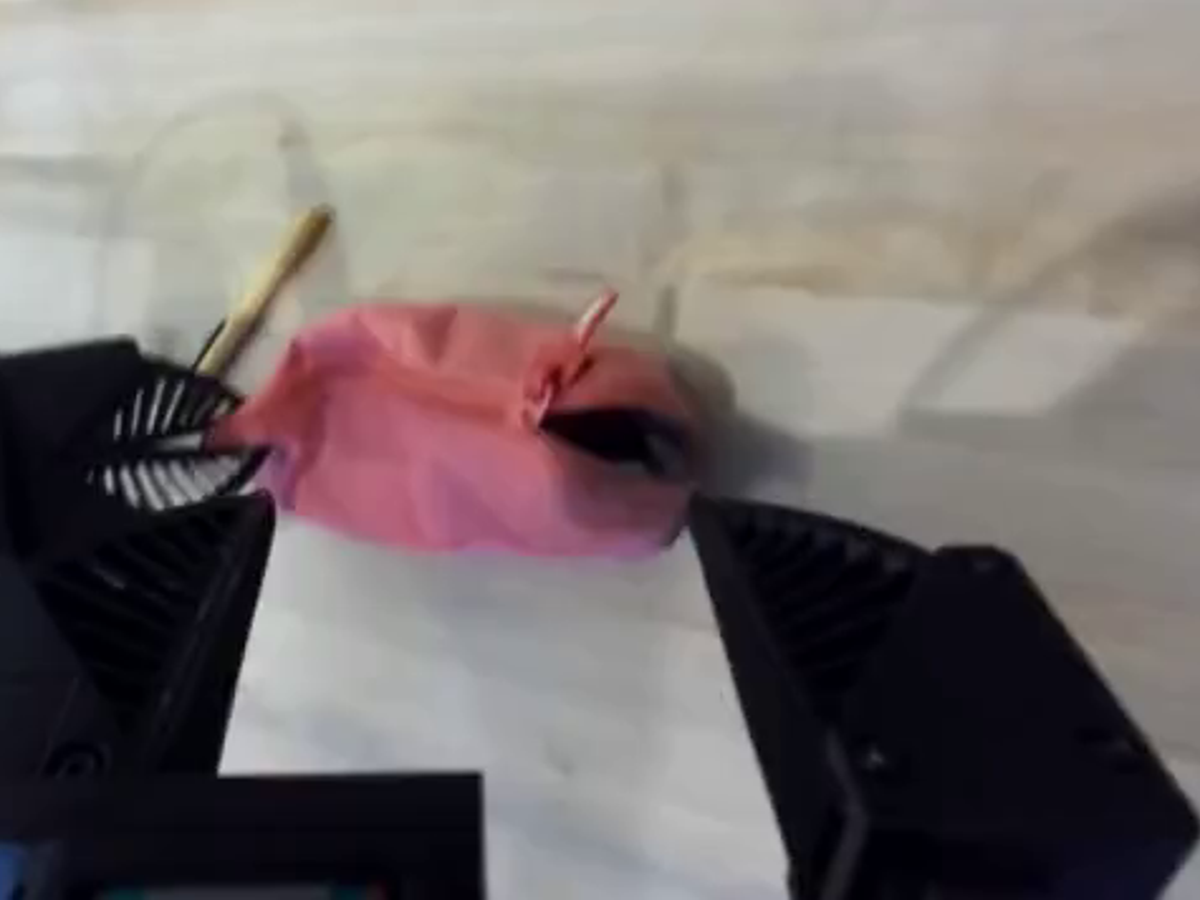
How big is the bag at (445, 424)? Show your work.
Physical size ~ 18.9 cm
Edge pixels: (218, 424), (693, 424)
Size in pixels = 693 - 218 = 475 px
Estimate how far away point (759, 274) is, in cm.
35.2
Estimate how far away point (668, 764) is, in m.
0.39
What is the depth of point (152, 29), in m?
0.51
